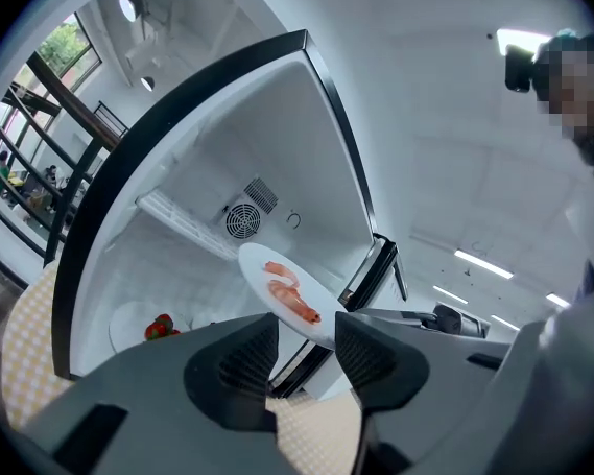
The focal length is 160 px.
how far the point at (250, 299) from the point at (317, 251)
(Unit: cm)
24.6 centimeters
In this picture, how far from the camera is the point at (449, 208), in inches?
91.0 inches
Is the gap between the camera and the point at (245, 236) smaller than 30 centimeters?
nope
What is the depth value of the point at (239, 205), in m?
0.332 meters
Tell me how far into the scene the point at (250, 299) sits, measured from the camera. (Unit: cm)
44.5 centimeters
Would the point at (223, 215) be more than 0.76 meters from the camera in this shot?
nope
